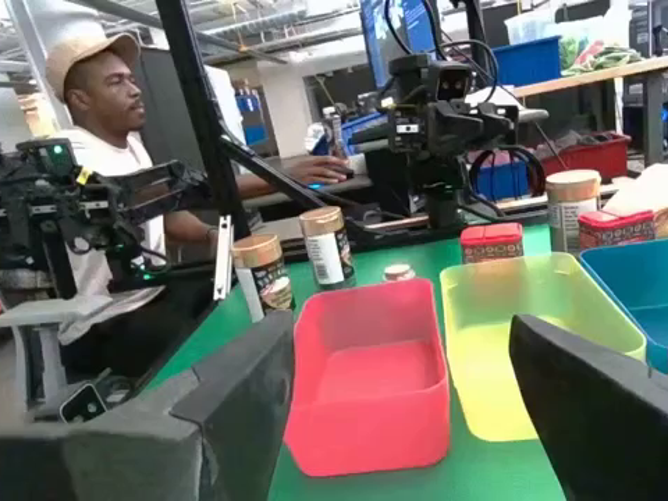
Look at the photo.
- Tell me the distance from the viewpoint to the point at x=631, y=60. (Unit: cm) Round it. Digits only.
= 242
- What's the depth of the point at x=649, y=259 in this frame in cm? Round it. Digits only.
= 40
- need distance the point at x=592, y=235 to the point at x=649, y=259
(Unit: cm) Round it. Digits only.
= 6
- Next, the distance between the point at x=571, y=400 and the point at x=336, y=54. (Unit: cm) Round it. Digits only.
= 470
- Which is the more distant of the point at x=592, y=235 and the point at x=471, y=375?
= point at x=592, y=235
